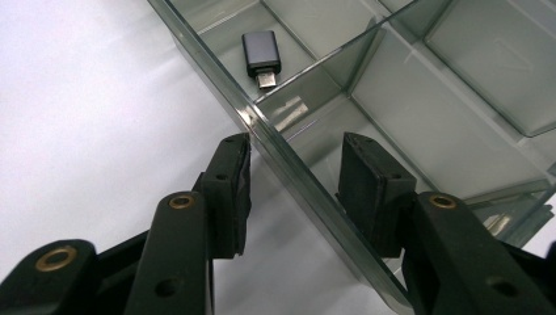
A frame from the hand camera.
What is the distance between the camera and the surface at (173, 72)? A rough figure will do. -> ~12 centimetres
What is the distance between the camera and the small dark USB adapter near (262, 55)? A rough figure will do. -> ~12 centimetres
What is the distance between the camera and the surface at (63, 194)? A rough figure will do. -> ~11 centimetres
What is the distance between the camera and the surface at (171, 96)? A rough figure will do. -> ~12 centimetres
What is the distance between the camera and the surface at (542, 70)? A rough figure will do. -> ~10 centimetres
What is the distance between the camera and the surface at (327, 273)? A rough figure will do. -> ~10 centimetres
